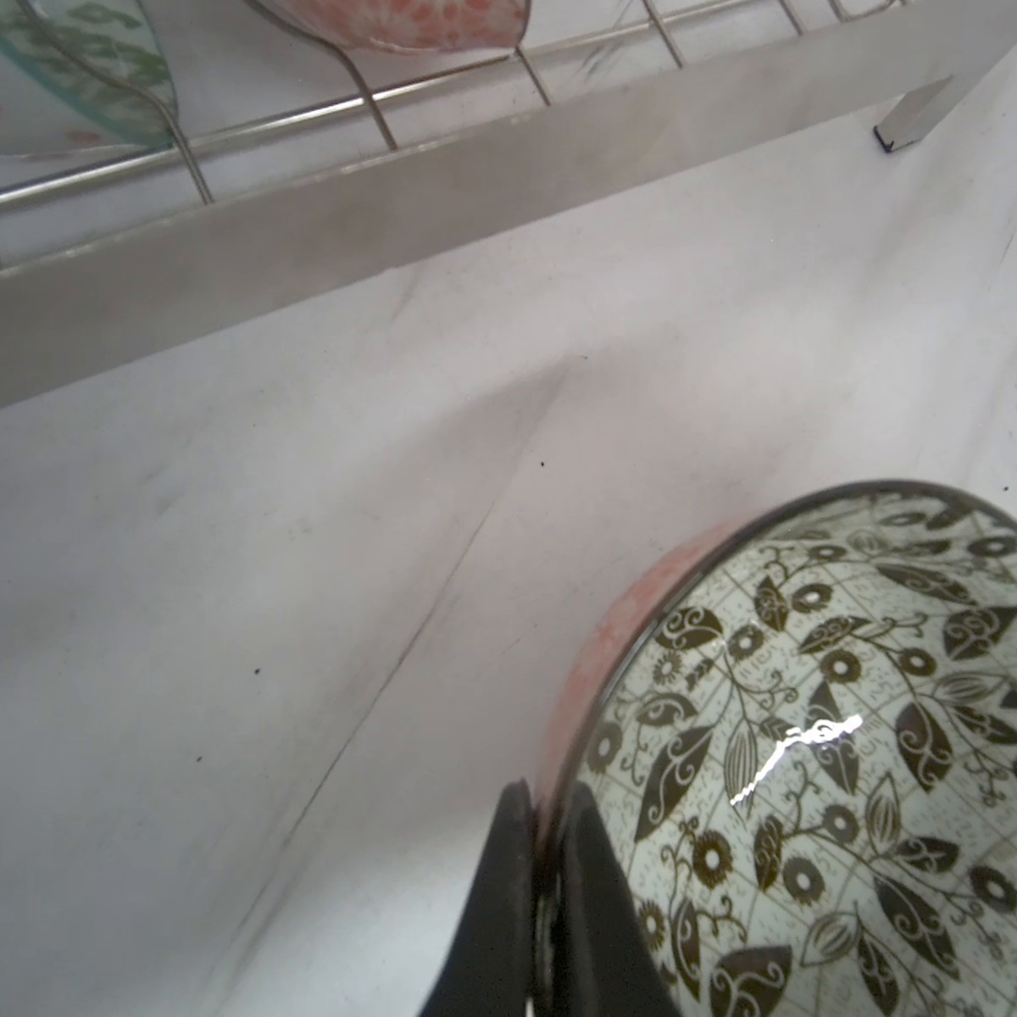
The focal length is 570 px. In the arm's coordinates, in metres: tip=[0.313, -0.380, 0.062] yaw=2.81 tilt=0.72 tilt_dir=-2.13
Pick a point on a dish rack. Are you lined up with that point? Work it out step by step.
Dish rack: pixel (50, 315)
Where the gripper would land if it went straight down: (502, 760)
Offset right in the image ≈ -0.078 m
Offset up in the image ≈ 0.074 m
Image right, in the arm's axes = (cos(yaw), sin(yaw)) = (cos(2.81), sin(2.81)) = (-0.946, 0.326)
Image up, in the arm's axes = (-sin(yaw), cos(yaw)) = (-0.326, -0.946)
Move = offset right × image right + offset up × image up = -0.078 × (-0.946, 0.326) + 0.074 × (-0.326, -0.946) = (0.050, -0.095) m
Target = tip + move = (0.313, -0.380) + (0.050, -0.095) = (0.363, -0.475) m
Distance to move = √(0.050² + (-0.095)²) = 0.107 m
Lined up (within 0.02 m)? 0.107 ≥ 0.02, so no
